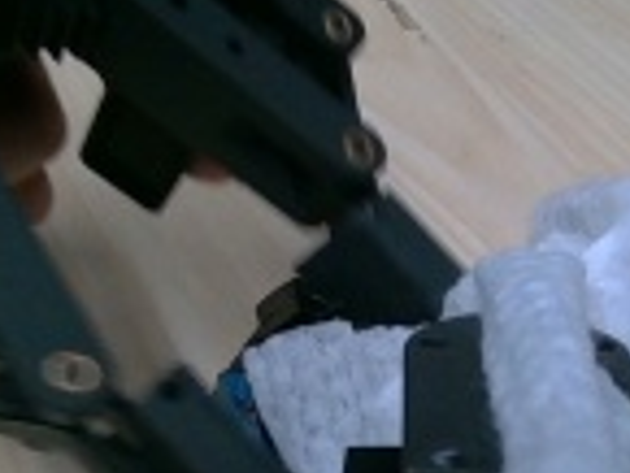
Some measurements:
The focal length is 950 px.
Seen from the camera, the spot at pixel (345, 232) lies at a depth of 0.14 metres.
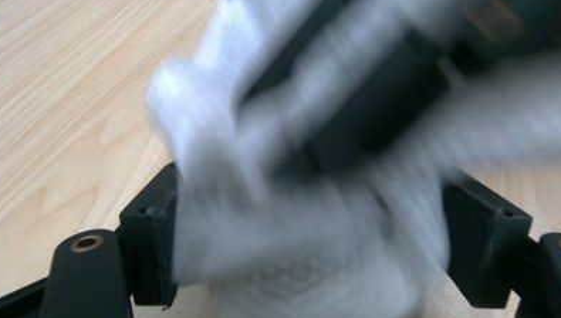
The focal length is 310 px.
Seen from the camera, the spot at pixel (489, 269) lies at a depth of 0.06 metres.
